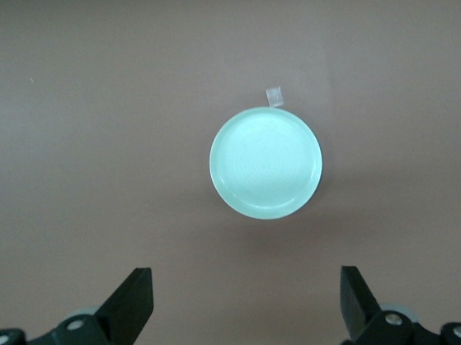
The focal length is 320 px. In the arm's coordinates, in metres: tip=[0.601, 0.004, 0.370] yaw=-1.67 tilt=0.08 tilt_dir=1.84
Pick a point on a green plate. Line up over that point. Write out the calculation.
Green plate: pixel (266, 158)
Going straight down, the gripper lands at: (277, 164)
Gap right in the picture ≈ -0.018 m
Gap up in the picture ≈ 0.010 m
Picture right, in the arm's axes = (cos(yaw), sin(yaw)) = (cos(-1.67), sin(-1.67)) = (-0.099, -0.995)
Picture up, in the arm's axes = (-sin(yaw), cos(yaw)) = (0.995, -0.099)
Move = gap right × picture right + gap up × picture up = -0.018 × (-0.099, -0.995) + 0.010 × (0.995, -0.099) = (0.012, 0.017) m
New position = tip + move = (0.601, 0.004) + (0.012, 0.017) = (0.613, 0.021) m
Distance to move = √(0.012² + 0.017²) = 0.021 m
Lined up before moving (within 0.02 m)? 0.021 ≥ 0.02, so no
